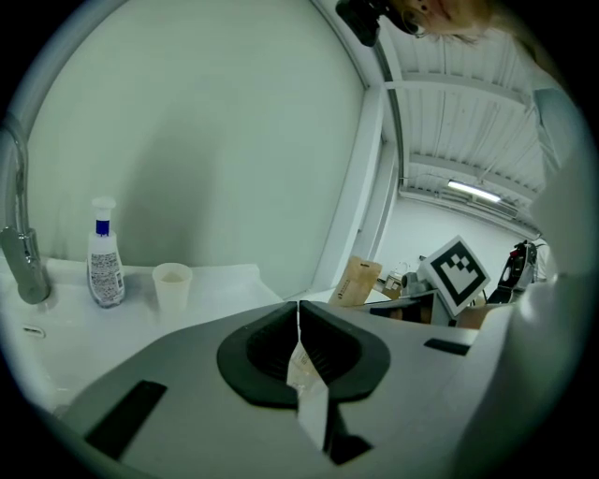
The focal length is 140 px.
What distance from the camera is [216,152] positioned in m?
0.354

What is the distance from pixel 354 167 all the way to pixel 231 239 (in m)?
1.011

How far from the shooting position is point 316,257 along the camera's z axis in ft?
3.408

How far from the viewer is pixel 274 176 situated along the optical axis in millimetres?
551

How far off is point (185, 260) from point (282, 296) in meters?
0.611

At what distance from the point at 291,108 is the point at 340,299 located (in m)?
0.721

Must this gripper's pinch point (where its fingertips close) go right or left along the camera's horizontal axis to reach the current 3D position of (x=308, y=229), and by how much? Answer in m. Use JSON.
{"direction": "right", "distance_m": 0.053}

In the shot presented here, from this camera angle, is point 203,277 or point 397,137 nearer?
point 203,277

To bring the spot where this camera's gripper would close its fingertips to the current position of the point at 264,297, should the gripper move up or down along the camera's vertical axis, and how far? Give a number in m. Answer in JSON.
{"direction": "down", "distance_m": 0.101}

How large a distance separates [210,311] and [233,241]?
296 millimetres

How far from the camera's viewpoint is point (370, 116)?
0.925m

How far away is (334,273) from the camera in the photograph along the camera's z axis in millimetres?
1028

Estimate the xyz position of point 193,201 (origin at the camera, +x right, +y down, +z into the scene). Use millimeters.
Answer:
(-307, -103, 352)

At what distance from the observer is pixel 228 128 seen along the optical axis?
35.2cm

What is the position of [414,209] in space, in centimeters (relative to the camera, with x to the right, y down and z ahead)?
(280.6, -67.2, 283.0)

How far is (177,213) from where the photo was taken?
0.325m

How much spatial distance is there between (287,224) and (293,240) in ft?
0.377

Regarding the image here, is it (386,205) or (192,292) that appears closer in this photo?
(192,292)

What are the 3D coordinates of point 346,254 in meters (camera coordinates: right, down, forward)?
(0.386, 0.145, 1.085)

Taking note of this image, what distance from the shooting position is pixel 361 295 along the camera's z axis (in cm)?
16.3

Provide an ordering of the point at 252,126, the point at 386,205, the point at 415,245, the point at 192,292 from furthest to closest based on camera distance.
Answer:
1. the point at 415,245
2. the point at 386,205
3. the point at 252,126
4. the point at 192,292

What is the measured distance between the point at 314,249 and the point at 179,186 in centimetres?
83.4

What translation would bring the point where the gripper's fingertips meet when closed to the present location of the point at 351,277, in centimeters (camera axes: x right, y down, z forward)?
(6.2, 0.1, 6.6)

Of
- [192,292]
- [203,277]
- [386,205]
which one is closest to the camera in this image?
[192,292]

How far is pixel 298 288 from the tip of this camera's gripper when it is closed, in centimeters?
91.3

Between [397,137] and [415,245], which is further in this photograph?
[415,245]

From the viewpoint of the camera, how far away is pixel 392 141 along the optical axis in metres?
1.580
